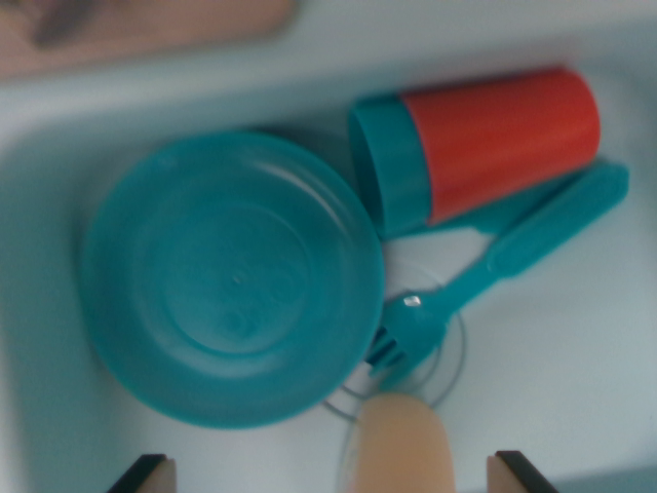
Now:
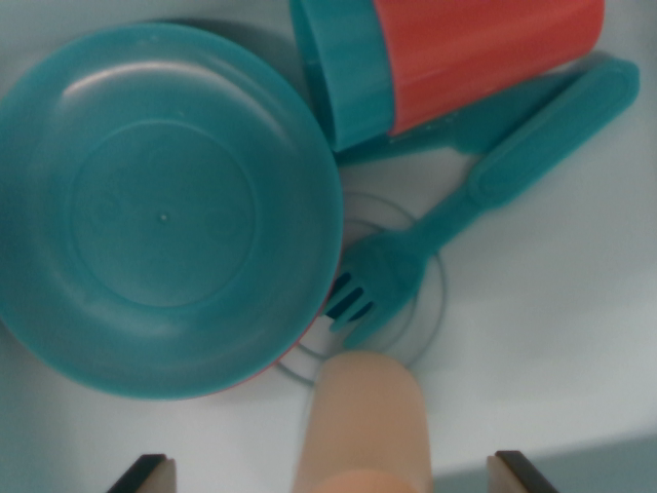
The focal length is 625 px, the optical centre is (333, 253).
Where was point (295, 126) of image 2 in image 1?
[348, 212]
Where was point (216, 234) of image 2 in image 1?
[279, 295]
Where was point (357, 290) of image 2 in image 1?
[391, 341]
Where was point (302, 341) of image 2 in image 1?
[346, 384]
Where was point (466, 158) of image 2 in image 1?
[485, 238]
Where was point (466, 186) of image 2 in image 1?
[484, 260]
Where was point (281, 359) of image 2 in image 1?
[329, 399]
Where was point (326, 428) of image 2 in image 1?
[373, 460]
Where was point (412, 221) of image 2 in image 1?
[438, 287]
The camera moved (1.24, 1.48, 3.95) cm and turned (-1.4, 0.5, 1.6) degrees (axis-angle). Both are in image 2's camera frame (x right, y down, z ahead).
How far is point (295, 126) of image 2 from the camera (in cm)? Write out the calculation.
In image 1: (348, 212)
Lens distortion: small
Without the rotation = (348, 212) rotated by (1.4, -0.5, -1.6) degrees = (341, 196)
Shift in y = 196 − 126 = 70 px
Pixels from centre = 196 − 253 = -57 px
Depth = (focal length × move down − pixels from centre × move ahead) / shift = (625 × 1.48 − (-57) × 3.95) / 70 = (925 − (-225.15)) / 70 = 1150.15 / 70 = 16.4 cm
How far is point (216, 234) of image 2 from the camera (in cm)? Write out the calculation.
In image 1: (279, 295)
Lens distortion: small
Without the rotation = (279, 295) rotated by (1.4, -0.5, -1.6) degrees = (275, 281)
Shift in x = 275 − 216 = 59 px
Pixels from centre = 275 − 333 = -58 px
Depth = (focal length × move right − pixels from centre × move ahead) / shift = (625 × 1.24 − (-58) × 3.95) / 59 = (775 − (-229.1)) / 59 = 1004.1 / 59 = 17.0 cm
